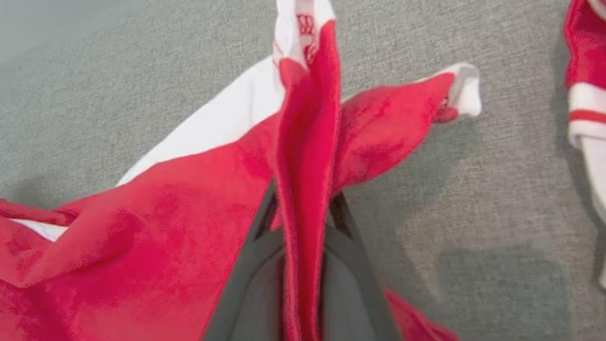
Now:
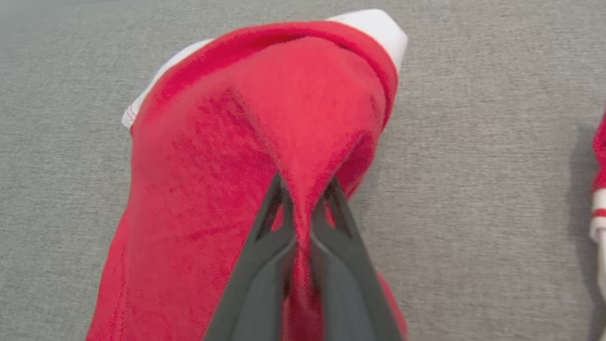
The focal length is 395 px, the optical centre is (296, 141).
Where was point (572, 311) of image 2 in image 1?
[567, 245]
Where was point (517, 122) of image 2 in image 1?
[482, 27]
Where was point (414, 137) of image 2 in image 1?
[367, 77]
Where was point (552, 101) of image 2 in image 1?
out of view
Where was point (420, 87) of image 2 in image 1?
[369, 18]
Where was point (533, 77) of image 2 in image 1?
out of view
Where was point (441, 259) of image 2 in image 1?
[405, 209]
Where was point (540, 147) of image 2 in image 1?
[512, 50]
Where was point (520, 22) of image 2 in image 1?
out of view
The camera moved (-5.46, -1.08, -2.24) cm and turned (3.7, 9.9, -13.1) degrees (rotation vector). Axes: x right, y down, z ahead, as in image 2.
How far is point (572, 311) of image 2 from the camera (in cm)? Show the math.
In image 1: (567, 245)
Lens distortion: small
Corrected for the turn = (567, 245) rotated by (-3.7, -9.9, 13.1) degrees = (452, 310)
Disparity in x = 452 - 572 = -120 px
Pixels from centre = 452 - 296 = 156 px
Depth = (focal length × move right - pixels from centre × move ahead) / disparity = (395 × (-5.46) - 156 × (-2.24)) / (-120) = (-2156.7 - (-349.44)) / (-120) = -1807.26 / (-120) = 15.1 cm
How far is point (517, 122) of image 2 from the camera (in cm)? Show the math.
In image 1: (482, 27)
Lens distortion: small
Corrected for the turn = (482, 27) rotated by (-3.7, -9.9, 13.1) degrees = (419, 94)
Disparity in x = 419 - 517 = -98 px
Pixels from centre = 419 - 296 = 123 px
Depth = (focal length × move right - pixels from centre × move ahead) / disparity = (395 × (-5.46) - 123 × (-2.24)) / (-98) = (-2156.7 - (-275.52)) / (-98) = -1881.18 / (-98) = 19.2 cm
